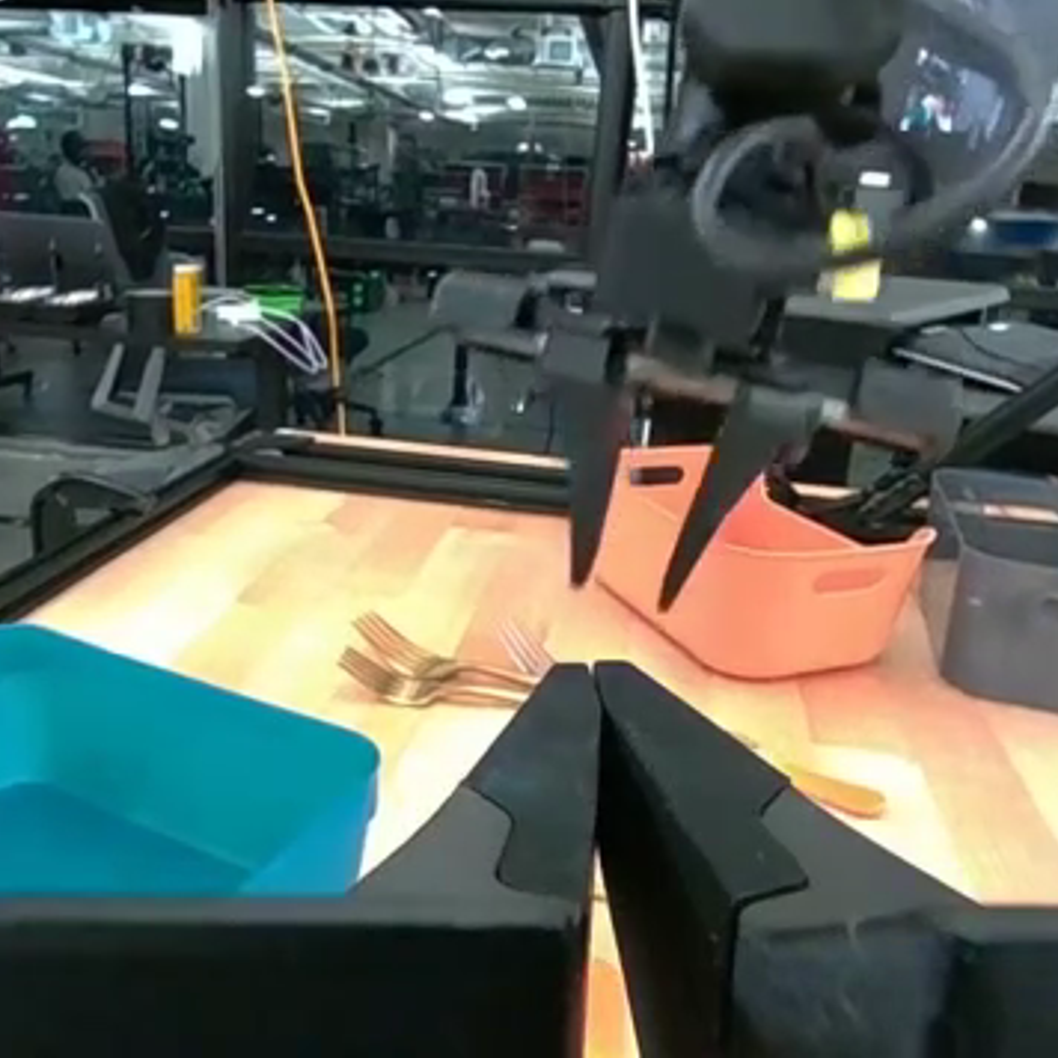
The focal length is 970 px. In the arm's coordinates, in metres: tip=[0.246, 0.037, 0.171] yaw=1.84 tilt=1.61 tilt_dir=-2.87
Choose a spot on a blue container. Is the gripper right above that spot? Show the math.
Blue container: at (22, 765)
Spot straight below the gripper: below the image
Gap right in the image ~ -0.191 m
Gap up in the image ~ 0.245 m
Image right, in the arm's axes = (cos(yaw), sin(yaw)) = (cos(1.84), sin(1.84)) = (-0.266, 0.964)
Image up, in the arm's axes = (-sin(yaw), cos(yaw)) = (-0.964, -0.266)
Move = gap right * image right + gap up * image up = -0.191 * (-0.266, 0.964) + 0.245 * (-0.964, -0.266) = (-0.185, -0.249) m
Goal = tip + move = (0.246, 0.037) + (-0.185, -0.249) = (0.061, -0.212) m
Length of the move = sqrt((-0.185)**2 + (-0.249)**2) = 0.310 m
Lined up (within 0.02 m)? 0.310 >= 0.02, so no
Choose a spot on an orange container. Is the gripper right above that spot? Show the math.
Orange container: at (789, 607)
Spot straight below the gripper: below the image
Gap right in the image ~ 0.153 m
Gap up in the image ~ 0.367 m
Image right, in the arm's axes = (cos(yaw), sin(yaw)) = (cos(1.84), sin(1.84)) = (-0.266, 0.964)
Image up, in the arm's axes = (-sin(yaw), cos(yaw)) = (-0.964, -0.266)
Move = gap right * image right + gap up * image up = 0.153 * (-0.266, 0.964) + 0.367 * (-0.964, -0.266) = (-0.394, 0.050) m
Goal = tip + move = (0.246, 0.037) + (-0.394, 0.050) = (-0.148, 0.087) m
Length of the move = sqrt((-0.394)**2 + 0.050**2) = 0.397 m
Lined up (within 0.02 m)? 0.397 >= 0.02, so no
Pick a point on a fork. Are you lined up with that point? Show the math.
Fork: at (866, 800)
Spot straight below the gripper: below the image
Gap right in the image ~ 0.167 m
Gap up in the image ~ 0.265 m
Image right, in the arm's axes = (cos(yaw), sin(yaw)) = (cos(1.84), sin(1.84)) = (-0.266, 0.964)
Image up, in the arm's axes = (-sin(yaw), cos(yaw)) = (-0.964, -0.266)
Move = gap right * image right + gap up * image up = 0.167 * (-0.266, 0.964) + 0.265 * (-0.964, -0.266) = (-0.300, 0.090) m
Goal = tip + move = (0.246, 0.037) + (-0.300, 0.090) = (-0.054, 0.127) m
Length of the move = sqrt((-0.300)**2 + 0.090**2) = 0.313 m
Lined up (within 0.02 m)? 0.313 >= 0.02, so no
